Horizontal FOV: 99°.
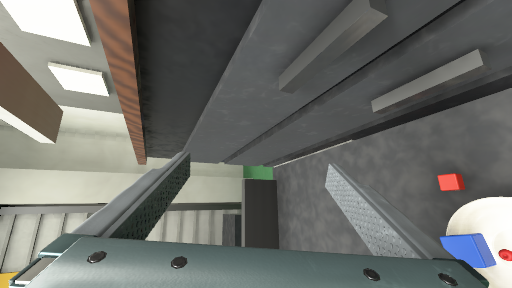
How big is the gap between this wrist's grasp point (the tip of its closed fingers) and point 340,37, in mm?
213

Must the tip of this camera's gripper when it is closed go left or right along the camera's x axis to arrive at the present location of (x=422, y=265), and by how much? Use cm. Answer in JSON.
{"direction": "right", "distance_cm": 5.2}

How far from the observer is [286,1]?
0.275m

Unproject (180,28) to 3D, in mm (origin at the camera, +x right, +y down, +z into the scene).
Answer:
(-119, -183, 346)

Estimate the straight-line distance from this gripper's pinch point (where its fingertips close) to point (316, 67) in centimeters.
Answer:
22.6

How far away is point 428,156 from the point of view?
514mm

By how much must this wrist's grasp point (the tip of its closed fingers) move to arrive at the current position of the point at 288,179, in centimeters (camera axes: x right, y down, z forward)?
(15.2, 14.5, 83.6)

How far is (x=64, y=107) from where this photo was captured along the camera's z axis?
2.314 meters

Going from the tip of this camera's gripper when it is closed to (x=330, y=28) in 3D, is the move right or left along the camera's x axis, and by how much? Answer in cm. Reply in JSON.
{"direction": "right", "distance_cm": 10.0}

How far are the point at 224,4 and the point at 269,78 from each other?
0.540ft

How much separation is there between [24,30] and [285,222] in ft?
5.853

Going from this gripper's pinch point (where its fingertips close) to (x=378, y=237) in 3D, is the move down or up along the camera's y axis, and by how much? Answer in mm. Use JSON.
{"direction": "down", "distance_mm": 28}

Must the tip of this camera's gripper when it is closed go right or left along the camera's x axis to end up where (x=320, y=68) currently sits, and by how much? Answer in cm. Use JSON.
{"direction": "right", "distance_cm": 10.1}

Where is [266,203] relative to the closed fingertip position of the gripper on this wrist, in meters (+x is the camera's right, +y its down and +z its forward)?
(0.049, 0.271, 0.879)

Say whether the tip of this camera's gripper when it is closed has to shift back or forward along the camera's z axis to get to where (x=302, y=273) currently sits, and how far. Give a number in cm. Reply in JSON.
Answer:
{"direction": "back", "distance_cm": 14.2}

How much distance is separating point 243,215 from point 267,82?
2.463ft

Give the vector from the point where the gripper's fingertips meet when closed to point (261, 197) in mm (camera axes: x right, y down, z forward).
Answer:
(24, 241, 876)

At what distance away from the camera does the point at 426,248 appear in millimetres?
97

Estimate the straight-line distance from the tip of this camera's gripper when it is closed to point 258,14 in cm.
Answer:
23.2

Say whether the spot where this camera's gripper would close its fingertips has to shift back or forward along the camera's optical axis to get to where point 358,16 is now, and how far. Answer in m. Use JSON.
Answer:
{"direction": "forward", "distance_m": 0.052}
